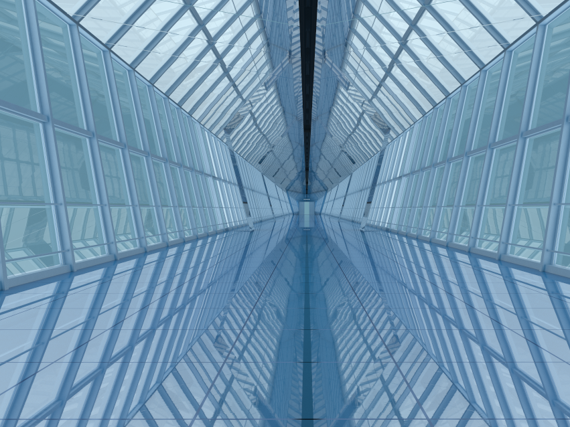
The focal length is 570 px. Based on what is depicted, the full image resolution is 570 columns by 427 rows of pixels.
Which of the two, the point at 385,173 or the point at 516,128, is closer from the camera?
the point at 385,173

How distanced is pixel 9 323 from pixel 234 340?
6.42 feet

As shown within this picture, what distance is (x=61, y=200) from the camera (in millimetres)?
9137

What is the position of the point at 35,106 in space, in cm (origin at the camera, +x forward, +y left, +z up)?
(3281, 1430, 594)

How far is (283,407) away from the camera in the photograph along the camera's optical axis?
3.03m

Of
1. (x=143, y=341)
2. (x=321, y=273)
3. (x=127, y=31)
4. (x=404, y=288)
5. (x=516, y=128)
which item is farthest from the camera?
(x=516, y=128)

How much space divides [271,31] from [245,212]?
17.0 meters

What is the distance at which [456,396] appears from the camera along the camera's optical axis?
124 inches

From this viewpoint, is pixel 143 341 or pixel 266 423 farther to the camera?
pixel 143 341

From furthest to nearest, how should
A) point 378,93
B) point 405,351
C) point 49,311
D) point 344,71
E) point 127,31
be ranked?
point 378,93
point 344,71
point 127,31
point 49,311
point 405,351

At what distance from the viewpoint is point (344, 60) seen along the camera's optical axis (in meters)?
10.9

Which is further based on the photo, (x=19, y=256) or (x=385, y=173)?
(x=19, y=256)

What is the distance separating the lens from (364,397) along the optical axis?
315 centimetres

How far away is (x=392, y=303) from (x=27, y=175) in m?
29.4

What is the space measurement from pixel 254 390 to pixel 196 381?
350mm

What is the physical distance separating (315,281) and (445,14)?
4.74m

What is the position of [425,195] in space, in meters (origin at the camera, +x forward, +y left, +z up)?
(18.82, -4.50, 0.55)

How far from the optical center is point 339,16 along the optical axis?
8048mm

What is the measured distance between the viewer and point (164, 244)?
14.9 metres

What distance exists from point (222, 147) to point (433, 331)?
21590 millimetres

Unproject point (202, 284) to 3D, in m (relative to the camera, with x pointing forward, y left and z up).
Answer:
(7.58, 0.99, -0.79)

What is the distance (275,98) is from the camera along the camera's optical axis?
1522 centimetres

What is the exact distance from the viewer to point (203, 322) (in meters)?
5.08
